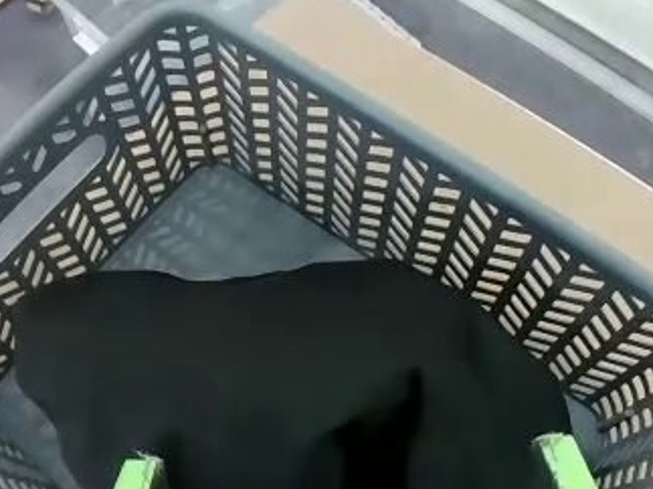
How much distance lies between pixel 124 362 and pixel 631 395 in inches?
9.38

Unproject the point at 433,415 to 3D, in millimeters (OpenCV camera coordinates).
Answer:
(30, 47, 197)

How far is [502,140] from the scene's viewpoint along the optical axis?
0.445m

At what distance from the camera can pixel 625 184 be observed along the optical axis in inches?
17.01

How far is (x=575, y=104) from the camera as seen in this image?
154.7cm

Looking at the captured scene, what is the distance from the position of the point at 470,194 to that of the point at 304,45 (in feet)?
0.734

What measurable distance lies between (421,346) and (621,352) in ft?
0.500

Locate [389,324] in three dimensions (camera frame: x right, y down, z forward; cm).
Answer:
(1.8, 2.3, 20.8)

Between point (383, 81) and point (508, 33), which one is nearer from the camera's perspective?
point (383, 81)

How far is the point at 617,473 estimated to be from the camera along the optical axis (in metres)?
0.303

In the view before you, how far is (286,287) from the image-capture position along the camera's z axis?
230 millimetres

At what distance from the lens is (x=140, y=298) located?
0.236 m

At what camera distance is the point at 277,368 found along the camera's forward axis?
195 mm

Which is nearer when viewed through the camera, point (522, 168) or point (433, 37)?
point (522, 168)

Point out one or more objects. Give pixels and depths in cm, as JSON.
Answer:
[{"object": "black garment", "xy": [310, 429], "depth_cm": 18.2}, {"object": "grey basket", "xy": [310, 146], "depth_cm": 35.3}]

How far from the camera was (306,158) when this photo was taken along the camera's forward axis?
364 mm

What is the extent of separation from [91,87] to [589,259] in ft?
0.743

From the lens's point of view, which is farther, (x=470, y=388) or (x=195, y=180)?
(x=195, y=180)
